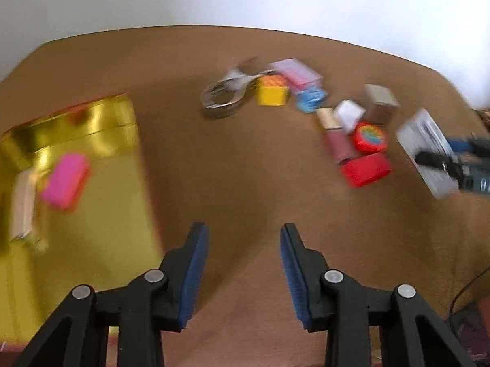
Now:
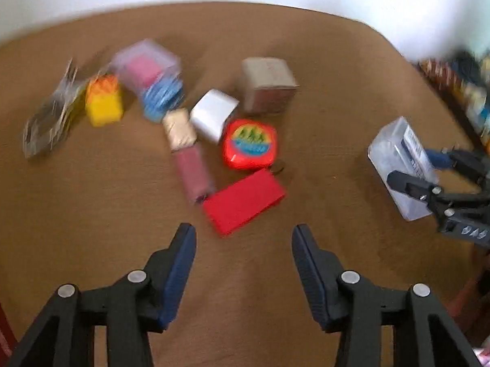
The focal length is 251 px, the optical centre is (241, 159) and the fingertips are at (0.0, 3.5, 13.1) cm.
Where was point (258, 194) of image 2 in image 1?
[377, 166]
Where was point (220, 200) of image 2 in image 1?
[356, 163]
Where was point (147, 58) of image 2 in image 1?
[300, 71]
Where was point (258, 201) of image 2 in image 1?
[377, 170]
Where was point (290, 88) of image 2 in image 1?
[395, 107]
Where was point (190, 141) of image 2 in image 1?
[336, 127]
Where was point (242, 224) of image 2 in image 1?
[368, 181]
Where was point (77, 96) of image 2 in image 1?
[248, 84]
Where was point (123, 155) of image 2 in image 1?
[286, 129]
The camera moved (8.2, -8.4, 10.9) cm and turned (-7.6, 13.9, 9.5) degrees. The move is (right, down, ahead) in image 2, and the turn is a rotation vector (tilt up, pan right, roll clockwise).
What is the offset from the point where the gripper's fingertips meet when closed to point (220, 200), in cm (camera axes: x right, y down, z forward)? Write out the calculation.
Same point in image 1: (356, 163)
Lens distortion: small
Corrected for the turn = (356, 163) rotated by (7.6, -13.9, -9.5) degrees = (286, 117)
Shift in y = 117 − 200 = -83 px
Pixels from centre = 117 − 159 = -42 px
Depth = (focal length × move down − pixels from centre × move ahead) / shift = (251 × (-8.4) − (-42) × 10.9) / (-83) = (-2108.4 − (-457.8)) / (-83) = -1650.6 / (-83) = 19.9 cm
Right of the camera = (x − centre x) × depth / focal length = (220 − 241) × 19.9 / 251 = -1.7 cm
Down from the camera = (y − centre y) × depth / focal length = (200 − 159) × 19.9 / 251 = 3.3 cm
From the fingertips = (right, down, depth) − fingertips = (-1.7, 3.3, 19.9) − (0.0, 3.5, 13.1) = (-1.7, -0.2, 6.8) cm
Between the fingers? no
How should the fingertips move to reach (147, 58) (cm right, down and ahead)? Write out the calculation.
Same point in image 1: (300, 71)
Lens distortion: too large to triangulate
Estimated depth ≈ 25.6 cm
Right of the camera ≈ -10.8 cm
Down from the camera ≈ -11.5 cm
From the fingertips = (right, down, depth) − fingertips = (-10.8, -11.5, 25.6) − (0.0, 3.5, 13.1) = (-10.8, -15.0, 12.5) cm
Between the fingers? no
